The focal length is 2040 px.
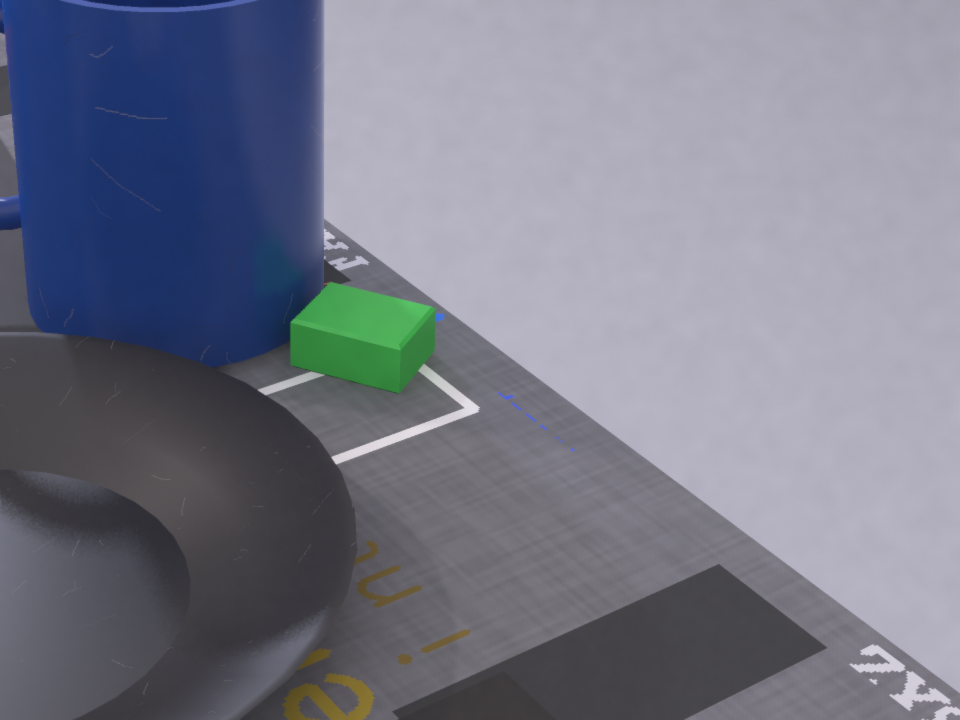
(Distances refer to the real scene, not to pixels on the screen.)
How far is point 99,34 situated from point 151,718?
0.615 ft

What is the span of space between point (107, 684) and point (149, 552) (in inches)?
1.97

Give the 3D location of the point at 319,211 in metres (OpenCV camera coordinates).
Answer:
(-0.047, -0.044, 0.602)

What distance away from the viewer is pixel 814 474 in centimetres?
201.8

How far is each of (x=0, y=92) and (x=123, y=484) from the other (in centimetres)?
26.2

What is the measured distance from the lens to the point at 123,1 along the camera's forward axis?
2.018ft

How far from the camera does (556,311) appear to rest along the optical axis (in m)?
2.266

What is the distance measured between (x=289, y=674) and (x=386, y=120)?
224.9 centimetres

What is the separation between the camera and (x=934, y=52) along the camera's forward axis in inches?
115.48

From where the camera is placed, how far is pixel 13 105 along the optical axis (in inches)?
22.56

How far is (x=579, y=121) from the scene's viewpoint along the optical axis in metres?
2.686

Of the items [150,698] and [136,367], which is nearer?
[150,698]

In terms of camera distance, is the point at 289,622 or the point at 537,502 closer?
the point at 289,622

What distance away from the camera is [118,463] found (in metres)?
0.539

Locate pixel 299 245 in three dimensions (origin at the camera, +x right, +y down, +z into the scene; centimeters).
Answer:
(-5.2, -3.3, 59.2)

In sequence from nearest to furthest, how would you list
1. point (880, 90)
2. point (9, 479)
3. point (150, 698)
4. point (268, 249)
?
1. point (150, 698)
2. point (9, 479)
3. point (268, 249)
4. point (880, 90)

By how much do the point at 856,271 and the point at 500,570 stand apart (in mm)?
1911

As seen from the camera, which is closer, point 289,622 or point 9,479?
point 289,622

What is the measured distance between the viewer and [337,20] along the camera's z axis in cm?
293.9

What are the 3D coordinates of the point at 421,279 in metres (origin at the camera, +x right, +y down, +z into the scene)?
(-0.066, -0.091, 2.313)

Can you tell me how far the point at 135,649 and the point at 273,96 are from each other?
0.162 meters

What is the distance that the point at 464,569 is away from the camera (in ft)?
1.700

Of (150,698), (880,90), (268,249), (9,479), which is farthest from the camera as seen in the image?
(880,90)
